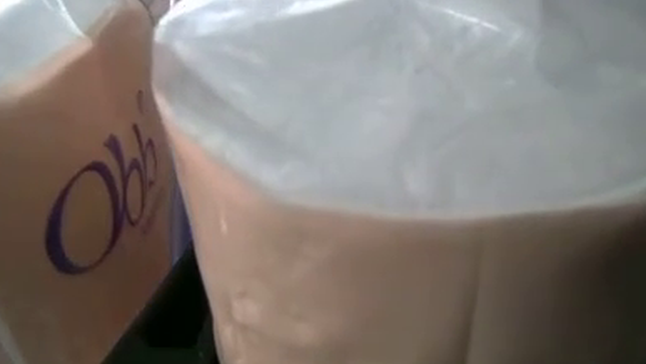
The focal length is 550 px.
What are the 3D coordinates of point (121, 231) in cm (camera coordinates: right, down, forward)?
(-4.1, 1.0, 11.8)

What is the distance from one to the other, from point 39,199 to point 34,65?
0.02 metres

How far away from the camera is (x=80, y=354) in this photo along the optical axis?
11.4 cm

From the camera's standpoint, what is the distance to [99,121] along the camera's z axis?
10.5 centimetres

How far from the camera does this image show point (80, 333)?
113 millimetres

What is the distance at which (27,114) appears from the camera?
8.9 cm

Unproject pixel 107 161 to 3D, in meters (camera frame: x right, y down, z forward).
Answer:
(-0.041, -0.004, 0.110)

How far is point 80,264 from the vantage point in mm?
108

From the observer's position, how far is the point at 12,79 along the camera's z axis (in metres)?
0.09

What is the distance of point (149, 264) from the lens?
0.432 ft

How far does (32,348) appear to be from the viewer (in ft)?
0.34

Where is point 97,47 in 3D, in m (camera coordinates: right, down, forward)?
(-0.040, -0.024, 0.104)

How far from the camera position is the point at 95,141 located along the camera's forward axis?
0.10 m
